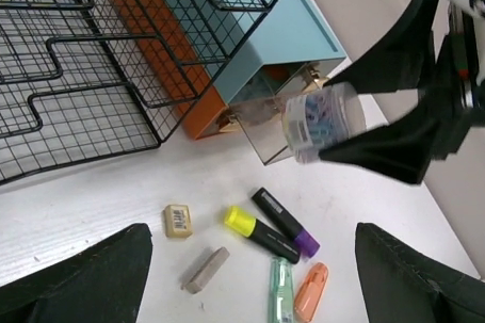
If a printer prints this photo starting from its top edge, which of the jar or the grey eraser at (206, 270) gets printed first?
[A] the grey eraser [B] the jar
B
If the goal is to get the jar farther from the photo's vertical midline, should I tap its right or left side?
[A] left [B] right
A
A robot must accept the correct claim about distance to the camera. Which does it accept: the jar is nearer or the purple highlighter at (285, 221) is nearer?
[A] the jar is nearer [B] the purple highlighter is nearer
A
Which horizontal direction in the camera image points from the purple highlighter at (285, 221) toward the small tan eraser at (178, 221): left or right?
[A] left [B] right
A
Suppose the image is rotated 180 degrees. Which of the yellow highlighter at (258, 233) or the green correction tape would end up nearer the top edge?
[A] the yellow highlighter [B] the green correction tape
B
If the picture were rotated 90 degrees to the left, would the grey eraser at (206, 270) sit below or above the purple highlighter at (285, 221)?
[A] below [B] above
A
